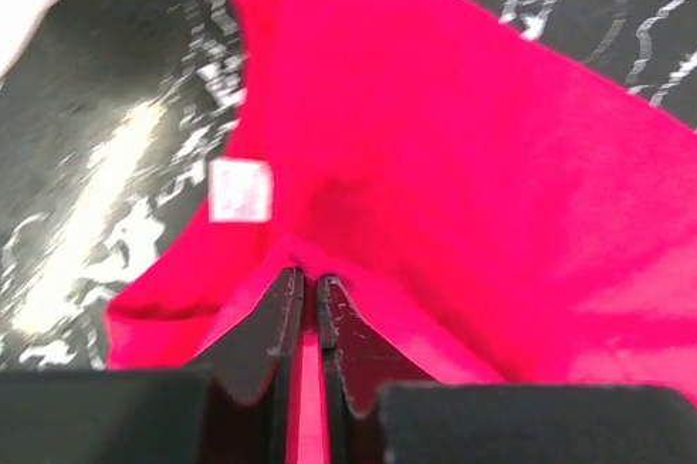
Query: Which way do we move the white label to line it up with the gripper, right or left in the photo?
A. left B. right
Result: B.
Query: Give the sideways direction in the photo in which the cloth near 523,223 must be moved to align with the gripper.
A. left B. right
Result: A.
